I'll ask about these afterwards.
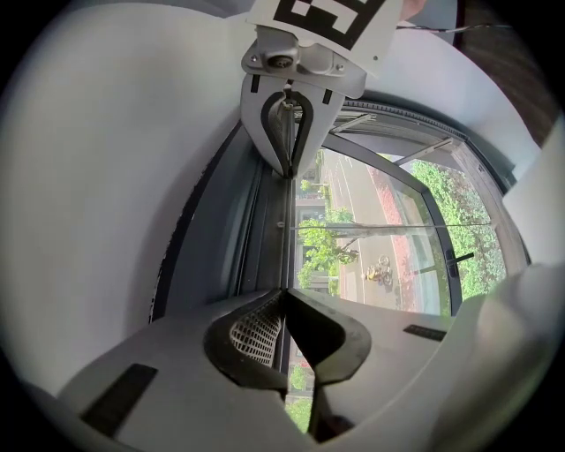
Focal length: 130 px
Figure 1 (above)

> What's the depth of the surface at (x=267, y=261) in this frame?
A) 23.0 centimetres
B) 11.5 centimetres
B
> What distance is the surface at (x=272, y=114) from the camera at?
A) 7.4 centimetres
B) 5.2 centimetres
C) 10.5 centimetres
C
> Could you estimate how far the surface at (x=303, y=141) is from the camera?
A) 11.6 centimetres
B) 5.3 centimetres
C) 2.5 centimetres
A
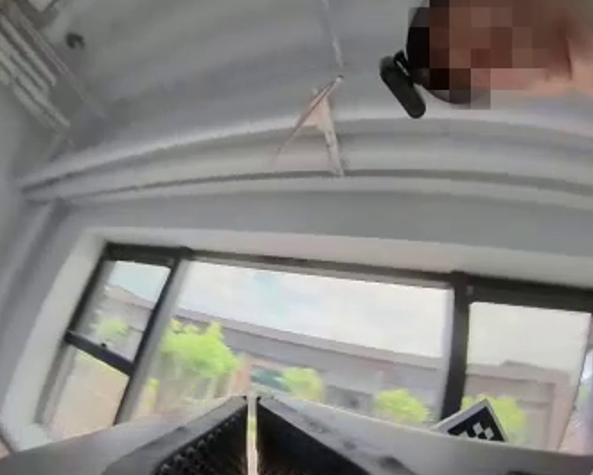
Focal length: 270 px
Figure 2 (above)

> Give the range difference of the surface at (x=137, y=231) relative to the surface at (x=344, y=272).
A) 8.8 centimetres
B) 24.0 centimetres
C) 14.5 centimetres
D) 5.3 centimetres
B
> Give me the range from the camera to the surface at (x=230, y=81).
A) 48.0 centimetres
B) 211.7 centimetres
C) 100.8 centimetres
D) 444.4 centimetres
B
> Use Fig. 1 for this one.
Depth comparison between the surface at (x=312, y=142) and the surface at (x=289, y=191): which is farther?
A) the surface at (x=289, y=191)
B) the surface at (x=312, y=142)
A
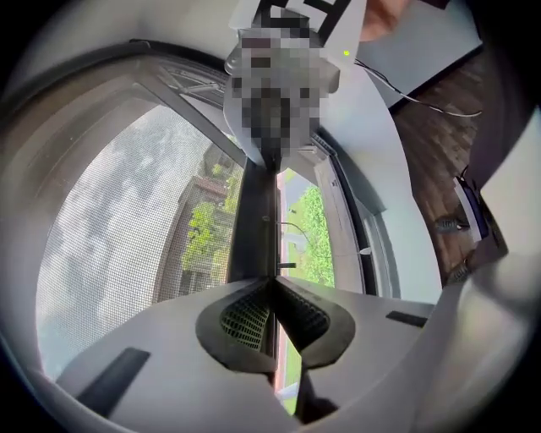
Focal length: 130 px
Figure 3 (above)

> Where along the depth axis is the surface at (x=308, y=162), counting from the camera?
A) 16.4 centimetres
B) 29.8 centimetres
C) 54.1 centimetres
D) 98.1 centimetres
C
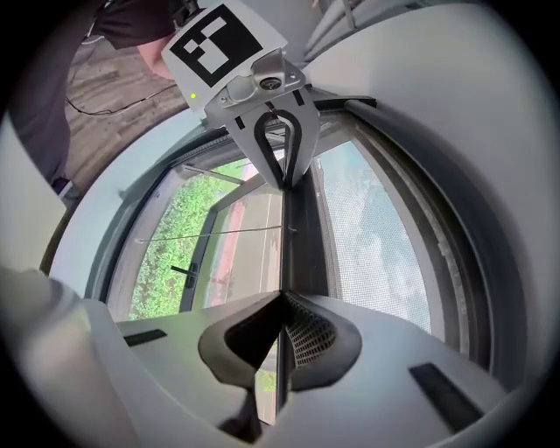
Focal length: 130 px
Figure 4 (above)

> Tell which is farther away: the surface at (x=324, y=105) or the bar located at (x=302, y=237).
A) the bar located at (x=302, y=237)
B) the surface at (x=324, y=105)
B
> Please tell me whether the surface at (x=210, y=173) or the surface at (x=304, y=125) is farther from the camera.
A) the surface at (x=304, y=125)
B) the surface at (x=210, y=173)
B
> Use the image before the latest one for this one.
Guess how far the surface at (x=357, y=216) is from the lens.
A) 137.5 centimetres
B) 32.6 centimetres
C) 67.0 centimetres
B
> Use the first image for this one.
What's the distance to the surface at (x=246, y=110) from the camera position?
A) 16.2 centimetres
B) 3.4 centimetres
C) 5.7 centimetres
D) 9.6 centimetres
D
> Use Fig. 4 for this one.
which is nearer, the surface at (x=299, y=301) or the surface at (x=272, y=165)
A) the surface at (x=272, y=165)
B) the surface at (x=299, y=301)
B
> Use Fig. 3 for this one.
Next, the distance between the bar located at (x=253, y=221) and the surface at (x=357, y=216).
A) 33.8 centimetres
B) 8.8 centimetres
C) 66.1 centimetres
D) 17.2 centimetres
A
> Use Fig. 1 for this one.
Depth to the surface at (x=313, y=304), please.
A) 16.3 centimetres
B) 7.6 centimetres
B
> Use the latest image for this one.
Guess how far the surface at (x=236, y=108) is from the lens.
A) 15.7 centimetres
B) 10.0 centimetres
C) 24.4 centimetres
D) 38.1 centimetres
B
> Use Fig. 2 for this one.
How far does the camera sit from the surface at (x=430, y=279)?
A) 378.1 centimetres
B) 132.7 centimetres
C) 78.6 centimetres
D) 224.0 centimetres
B
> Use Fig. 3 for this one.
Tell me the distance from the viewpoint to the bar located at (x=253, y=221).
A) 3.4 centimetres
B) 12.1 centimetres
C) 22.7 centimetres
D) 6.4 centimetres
B
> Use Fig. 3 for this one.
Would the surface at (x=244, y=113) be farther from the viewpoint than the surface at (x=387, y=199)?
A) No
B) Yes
A
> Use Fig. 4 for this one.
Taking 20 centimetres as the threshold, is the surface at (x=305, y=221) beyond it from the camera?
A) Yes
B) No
B
